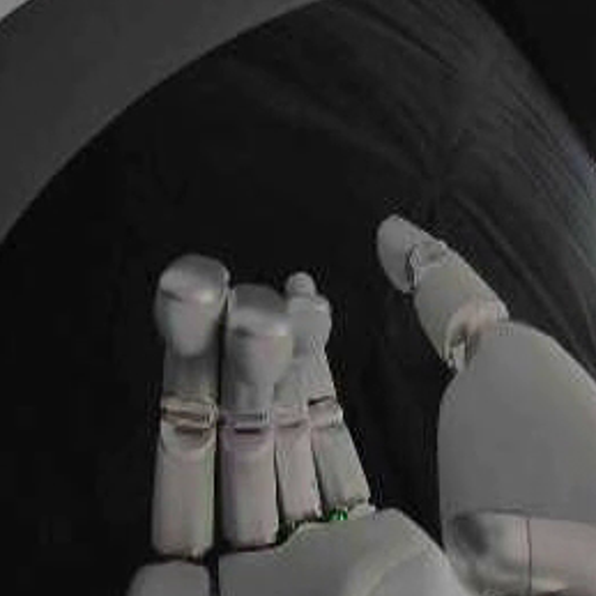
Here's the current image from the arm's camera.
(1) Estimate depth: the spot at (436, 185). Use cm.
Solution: 85.8 cm
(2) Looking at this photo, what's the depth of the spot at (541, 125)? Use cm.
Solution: 148.5 cm
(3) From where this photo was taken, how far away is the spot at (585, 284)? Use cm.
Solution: 102.6 cm
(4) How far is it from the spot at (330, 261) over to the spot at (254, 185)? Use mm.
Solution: 208 mm
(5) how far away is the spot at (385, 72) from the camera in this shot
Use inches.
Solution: 39.4 in
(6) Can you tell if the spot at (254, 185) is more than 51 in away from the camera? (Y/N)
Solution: N
